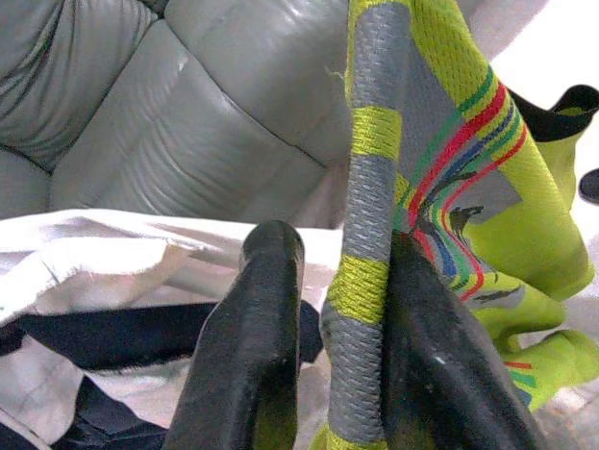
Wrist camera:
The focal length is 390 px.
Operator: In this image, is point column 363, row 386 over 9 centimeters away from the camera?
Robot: no
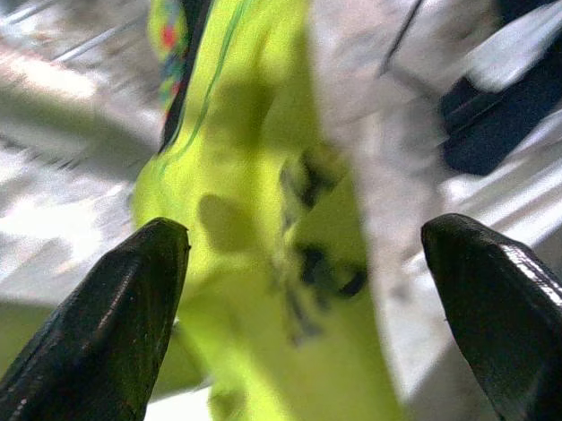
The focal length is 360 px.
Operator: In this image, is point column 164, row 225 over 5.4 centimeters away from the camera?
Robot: yes
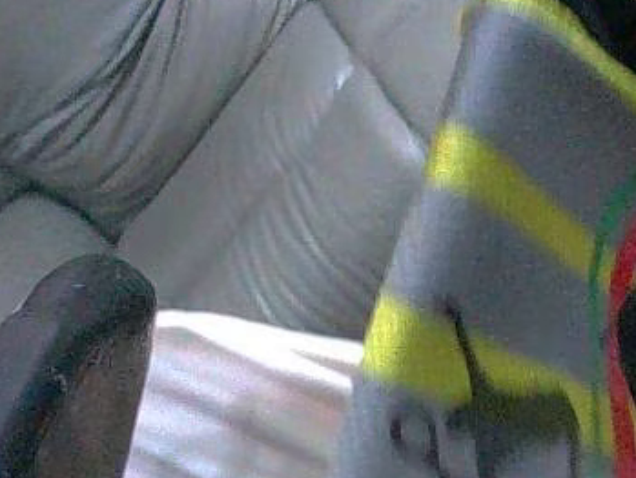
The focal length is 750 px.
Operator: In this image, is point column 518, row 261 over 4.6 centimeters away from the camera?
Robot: yes
